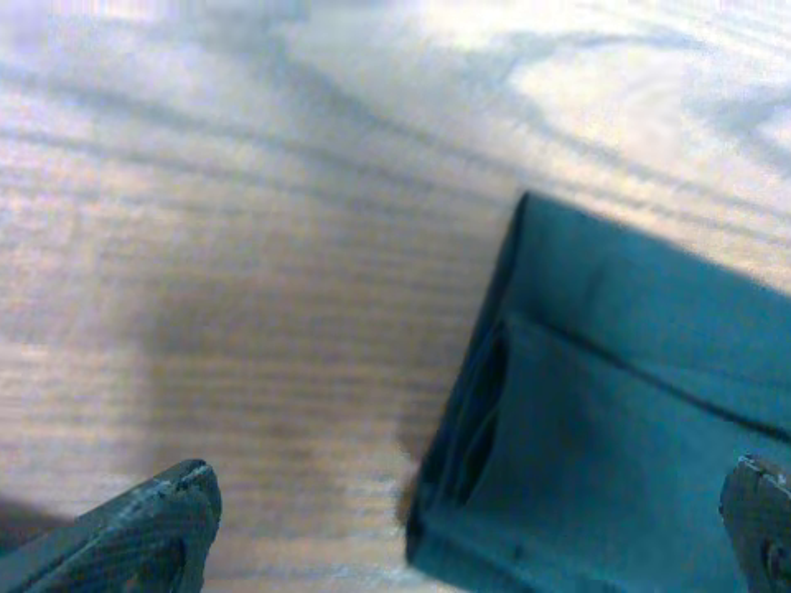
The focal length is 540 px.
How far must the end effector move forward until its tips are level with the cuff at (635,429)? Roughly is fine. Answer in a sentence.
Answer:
In the gripper's forward direction, the gap from the tips to the cuff at (635,429) measures 7 cm.
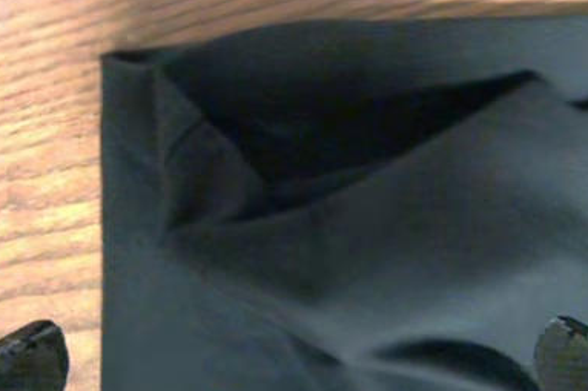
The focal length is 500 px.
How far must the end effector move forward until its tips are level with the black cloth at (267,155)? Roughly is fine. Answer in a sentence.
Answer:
In the gripper's forward direction, the gap from the tips to the black cloth at (267,155) measures 9 cm.
